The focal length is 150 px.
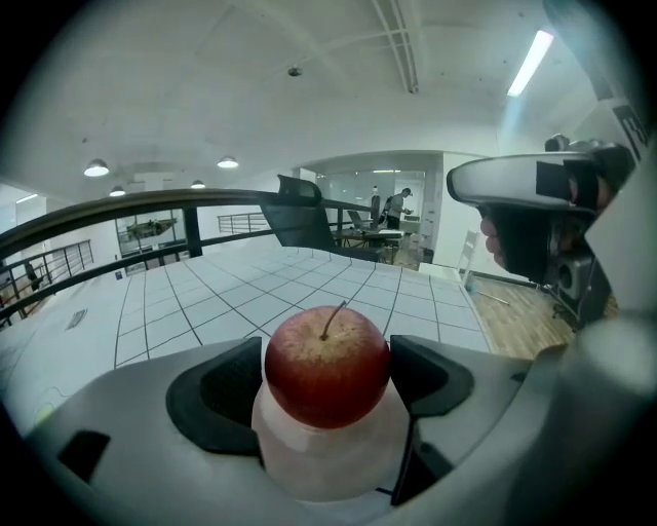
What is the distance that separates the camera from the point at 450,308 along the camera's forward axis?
215mm

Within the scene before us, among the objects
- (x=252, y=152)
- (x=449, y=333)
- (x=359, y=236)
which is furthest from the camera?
(x=252, y=152)

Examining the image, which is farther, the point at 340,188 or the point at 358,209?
the point at 340,188

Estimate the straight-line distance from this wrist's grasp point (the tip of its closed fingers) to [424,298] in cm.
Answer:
21.4

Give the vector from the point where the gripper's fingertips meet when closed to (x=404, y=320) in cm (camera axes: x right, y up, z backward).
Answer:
(9.8, -2.8, -8.9)

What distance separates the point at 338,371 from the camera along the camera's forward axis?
0.217ft

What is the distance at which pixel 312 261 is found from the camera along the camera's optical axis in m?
0.454

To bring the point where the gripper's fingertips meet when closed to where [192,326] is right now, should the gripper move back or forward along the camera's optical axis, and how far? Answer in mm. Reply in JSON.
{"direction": "forward", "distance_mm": 56}

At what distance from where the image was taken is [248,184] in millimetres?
4345

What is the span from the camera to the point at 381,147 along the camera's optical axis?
2400 mm

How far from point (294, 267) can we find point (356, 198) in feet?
15.199

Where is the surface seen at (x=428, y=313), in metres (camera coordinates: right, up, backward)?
(0.152, -0.079, -0.208)

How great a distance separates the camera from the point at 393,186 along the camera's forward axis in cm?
393.5

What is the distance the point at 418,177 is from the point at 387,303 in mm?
4811

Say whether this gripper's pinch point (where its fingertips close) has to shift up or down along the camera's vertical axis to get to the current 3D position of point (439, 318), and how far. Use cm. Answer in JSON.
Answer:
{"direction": "down", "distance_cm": 3.1}

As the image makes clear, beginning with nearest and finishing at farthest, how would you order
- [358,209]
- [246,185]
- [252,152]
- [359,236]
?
[359,236], [358,209], [252,152], [246,185]

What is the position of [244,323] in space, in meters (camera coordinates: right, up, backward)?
(-0.117, -0.084, -0.190)

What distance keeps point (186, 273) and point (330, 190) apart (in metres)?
5.107

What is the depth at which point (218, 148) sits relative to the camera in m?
3.286

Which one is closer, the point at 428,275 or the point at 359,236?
the point at 428,275

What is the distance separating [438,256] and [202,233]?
762.7 cm

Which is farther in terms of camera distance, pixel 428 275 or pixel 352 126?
pixel 352 126

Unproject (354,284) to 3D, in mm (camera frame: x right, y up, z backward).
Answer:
(51, -45, -311)

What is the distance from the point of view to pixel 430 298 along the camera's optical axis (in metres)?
0.248

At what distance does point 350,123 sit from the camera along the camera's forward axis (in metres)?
2.475

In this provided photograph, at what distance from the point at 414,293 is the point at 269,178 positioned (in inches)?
187.91

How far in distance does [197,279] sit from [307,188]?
0.811m
